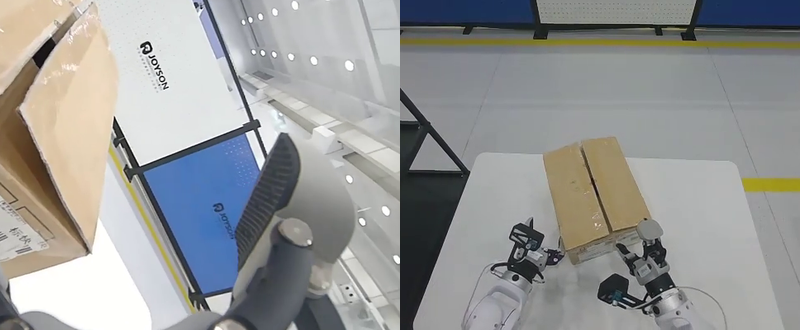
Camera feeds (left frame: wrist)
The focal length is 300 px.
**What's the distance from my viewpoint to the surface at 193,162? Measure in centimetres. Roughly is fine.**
Approximately 260 cm.

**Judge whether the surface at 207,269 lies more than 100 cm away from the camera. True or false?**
true

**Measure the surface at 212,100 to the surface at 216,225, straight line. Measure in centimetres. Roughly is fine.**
About 111 cm, straight-line.

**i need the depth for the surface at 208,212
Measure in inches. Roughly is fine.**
Its depth is about 109 in.

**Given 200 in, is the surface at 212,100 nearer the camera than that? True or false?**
true

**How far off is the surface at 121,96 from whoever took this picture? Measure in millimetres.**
The surface at 121,96 sits about 2362 mm away.

